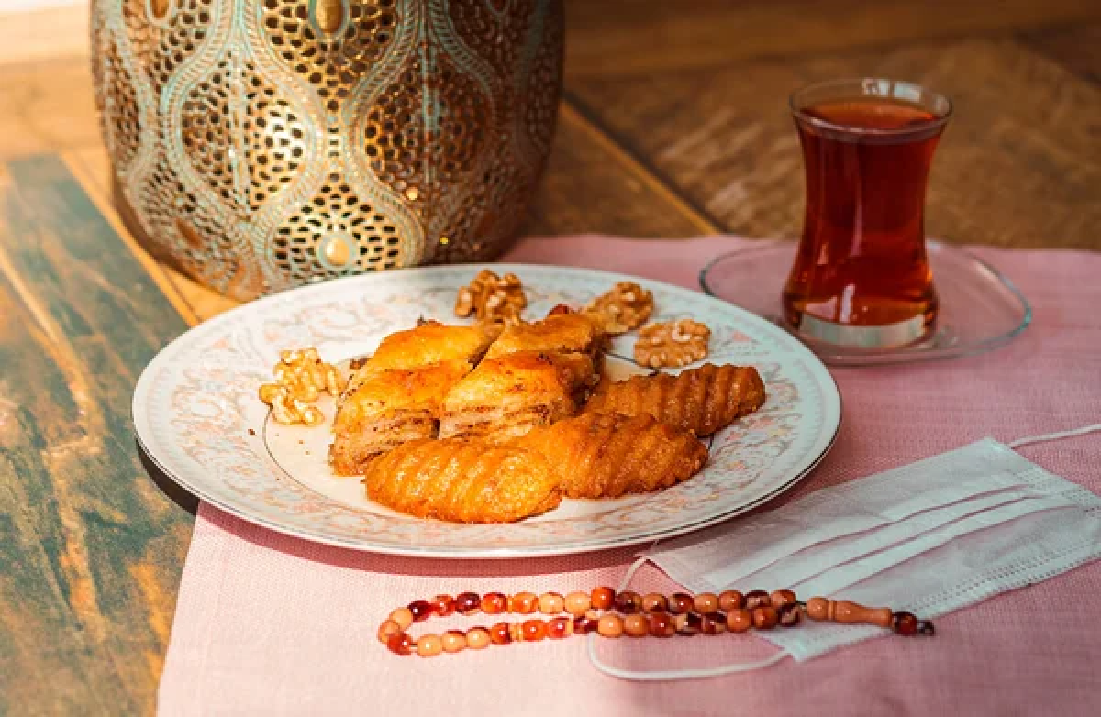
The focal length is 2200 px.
How long is the turkish tea glass at (865, 213) from one end to the other (centimeters)? Write numbers in words.
Ten centimetres

Length of the beaded tasbih string at (626, 615) (centimeters)? Write numbers in words.
Seventeen centimetres

How far does the beaded tasbih string at (626, 615) lie from the point of view of this shot (centimeters)? Write numbers in words.
Sixty-nine centimetres

